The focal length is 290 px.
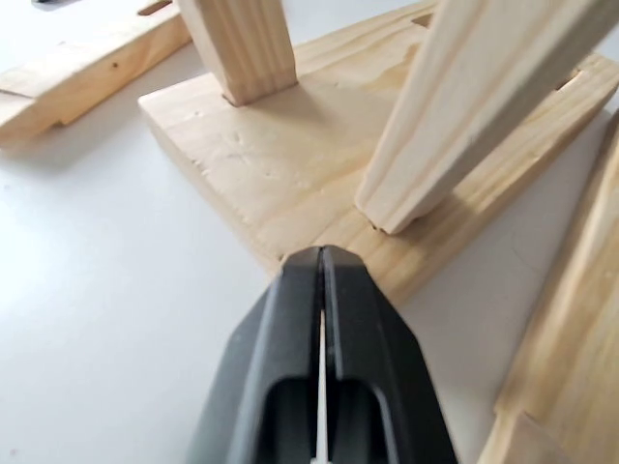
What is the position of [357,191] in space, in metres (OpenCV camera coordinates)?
(0.016, -0.020, 0.110)

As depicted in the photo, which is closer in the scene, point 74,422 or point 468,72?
point 468,72

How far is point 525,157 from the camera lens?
0.434 feet

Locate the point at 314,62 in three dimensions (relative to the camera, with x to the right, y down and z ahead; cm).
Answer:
(0.0, -10.0, 16.1)

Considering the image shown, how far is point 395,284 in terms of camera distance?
0.101 m

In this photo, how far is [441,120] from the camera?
67 mm

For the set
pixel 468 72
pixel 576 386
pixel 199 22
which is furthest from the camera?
pixel 199 22

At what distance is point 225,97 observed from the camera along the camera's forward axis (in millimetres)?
142

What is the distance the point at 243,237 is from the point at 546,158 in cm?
14.8

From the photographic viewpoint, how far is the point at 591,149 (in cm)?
16.9

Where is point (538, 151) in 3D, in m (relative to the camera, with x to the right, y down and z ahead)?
(0.102, -0.043, 0.135)

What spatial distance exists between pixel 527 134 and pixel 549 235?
0.049 meters

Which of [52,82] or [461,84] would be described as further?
[52,82]

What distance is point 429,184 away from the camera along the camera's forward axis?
7.9 centimetres

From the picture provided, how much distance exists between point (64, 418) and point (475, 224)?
0.157 m

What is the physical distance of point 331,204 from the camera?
0.374 feet

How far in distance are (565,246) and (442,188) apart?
8.6 centimetres

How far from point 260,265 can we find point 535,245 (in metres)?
0.120

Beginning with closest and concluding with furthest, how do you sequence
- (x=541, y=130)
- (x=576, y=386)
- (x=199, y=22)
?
(x=576, y=386) → (x=199, y=22) → (x=541, y=130)

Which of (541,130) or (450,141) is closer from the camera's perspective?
(450,141)

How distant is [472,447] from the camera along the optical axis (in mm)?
91

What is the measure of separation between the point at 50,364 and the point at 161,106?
11.3 cm

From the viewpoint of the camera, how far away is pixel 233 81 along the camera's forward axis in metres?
0.129
